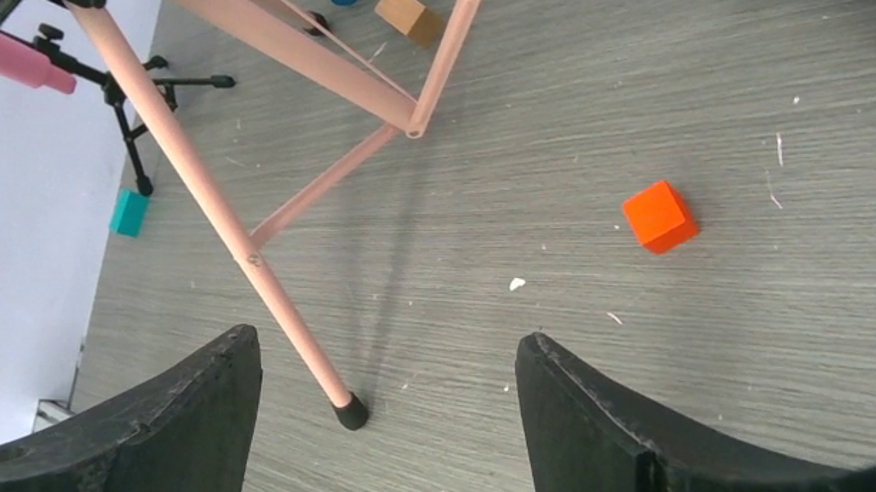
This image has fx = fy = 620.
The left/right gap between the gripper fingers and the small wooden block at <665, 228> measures 13cm to the right.
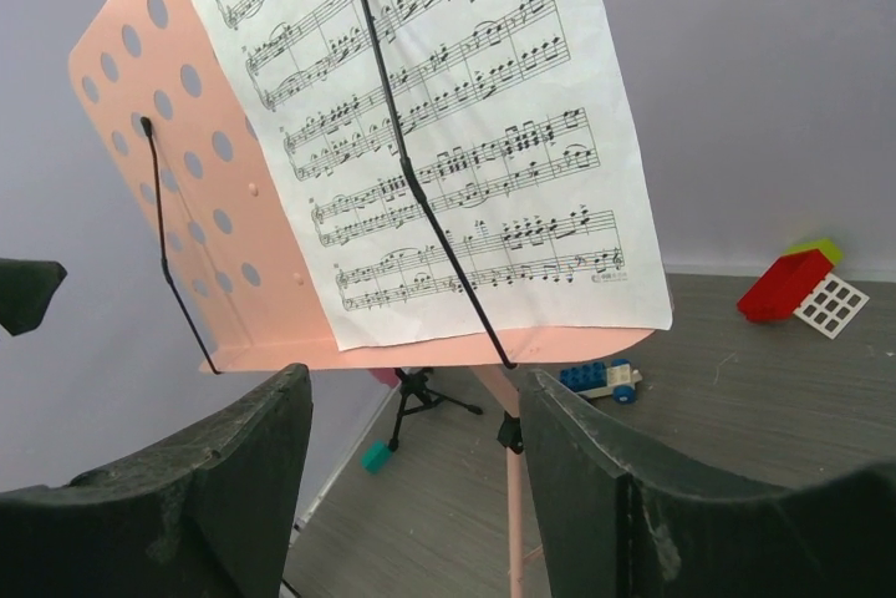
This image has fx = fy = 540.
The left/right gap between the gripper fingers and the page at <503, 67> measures 3cm to the right.
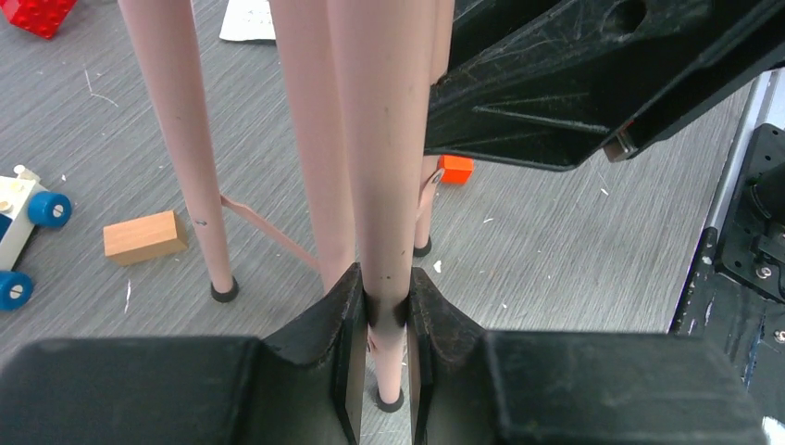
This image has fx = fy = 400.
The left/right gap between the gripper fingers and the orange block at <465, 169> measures 7cm to the right.
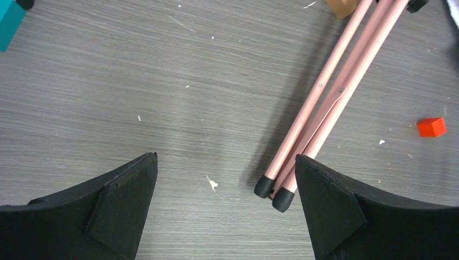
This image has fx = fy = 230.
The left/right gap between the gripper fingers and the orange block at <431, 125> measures 33cm to the right.
